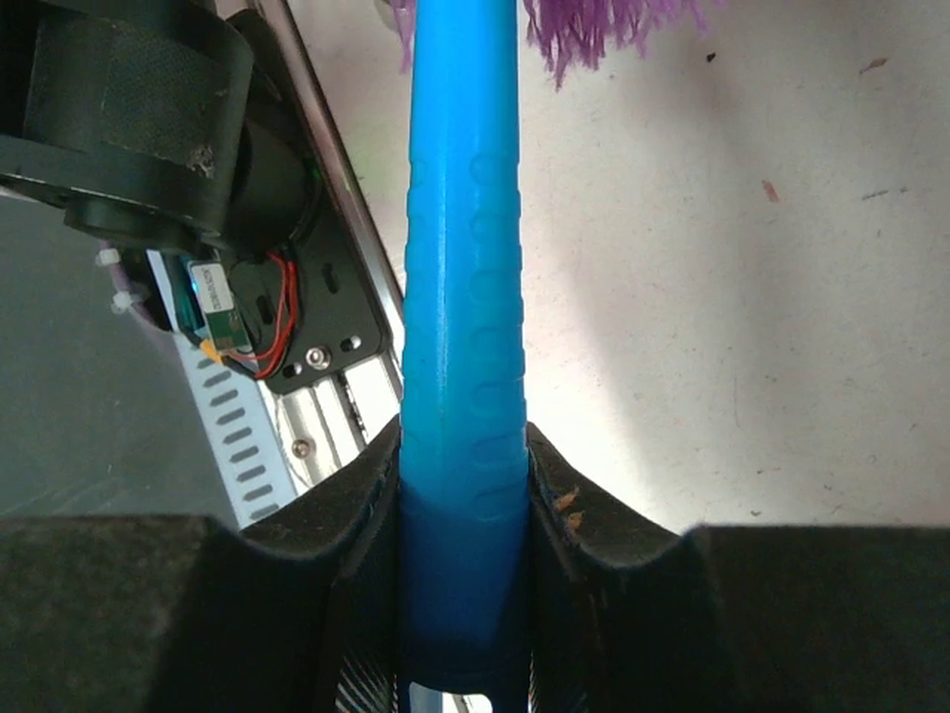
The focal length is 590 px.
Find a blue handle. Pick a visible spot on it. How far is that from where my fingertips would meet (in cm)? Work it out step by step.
Where the fingertips would meet: pixel (467, 431), depth ≈ 14.9 cm
Blue handle: pixel (463, 456), depth ≈ 9.8 cm
Ahead = object depth − fingertip depth = 9.8 − 14.9 = -5.1 cm
Right of the fingertips ≈ 0.0 cm
Down from the fingertips ≈ -0.2 cm
Distance = √(ahead² + right² + down²) = √((-5.1)² + 0.0² + (-0.2)²) = 5.1 cm
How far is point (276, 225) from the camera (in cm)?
28.0
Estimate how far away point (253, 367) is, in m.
0.307
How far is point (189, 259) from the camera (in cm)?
31.8
